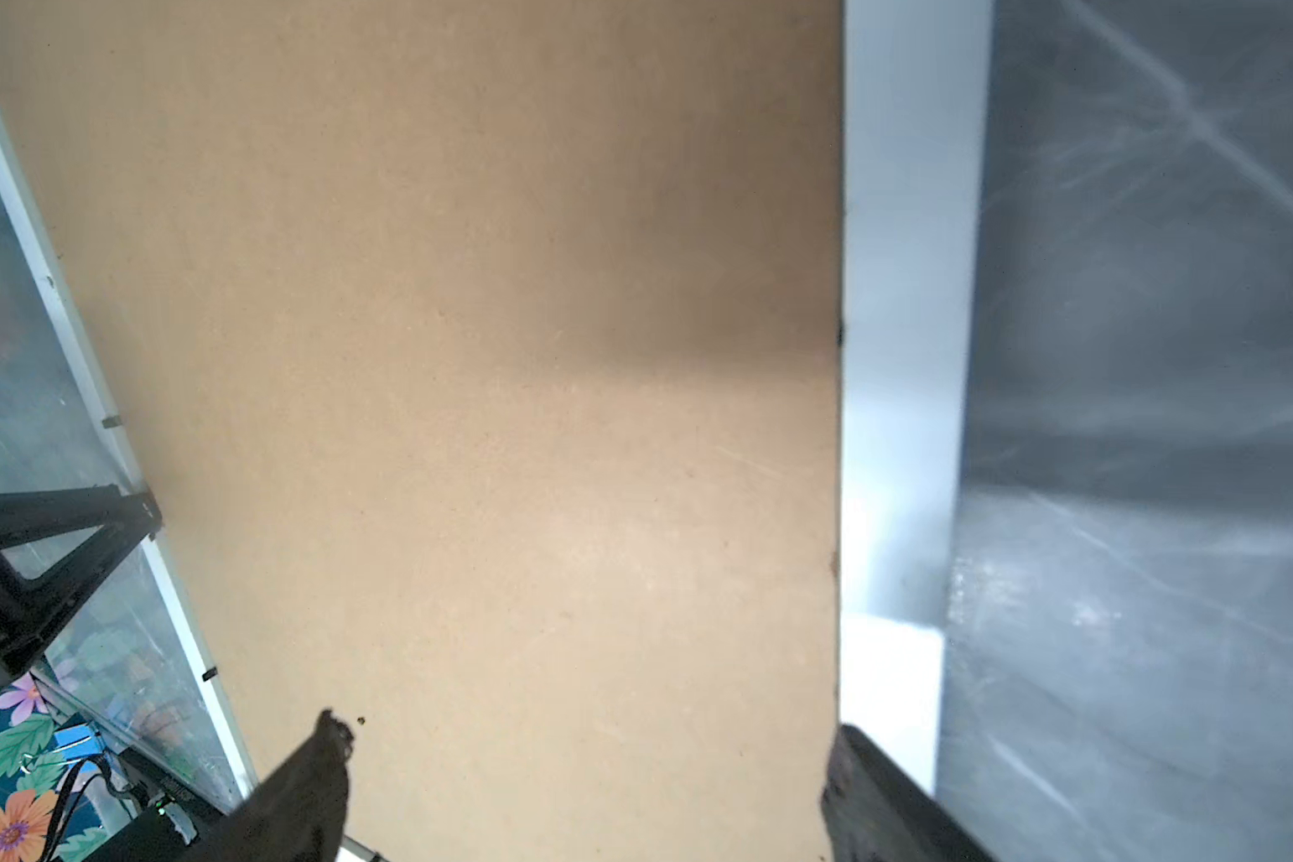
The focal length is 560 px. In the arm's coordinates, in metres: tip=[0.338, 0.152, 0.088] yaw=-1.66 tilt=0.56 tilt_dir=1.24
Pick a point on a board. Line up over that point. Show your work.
Board: pixel (437, 297)
Going straight down, the gripper lands at: (686, 589)
Error right in the image ≈ -0.068 m
Error up in the image ≈ 0.062 m
Image right, in the arm's axes = (cos(yaw), sin(yaw)) = (cos(-1.66), sin(-1.66)) = (-0.089, -0.996)
Image up, in the arm's axes = (-sin(yaw), cos(yaw)) = (0.996, -0.089)
Move = error right × image right + error up × image up = -0.068 × (-0.089, -0.996) + 0.062 × (0.996, -0.089) = (0.068, 0.062) m
New position = tip + move = (0.338, 0.152) + (0.068, 0.062) = (0.406, 0.214) m
Length of the move = √(0.068² + 0.062²) = 0.092 m
Lined up before the move (within 0.02 m)? 0.092 ≥ 0.02, so no
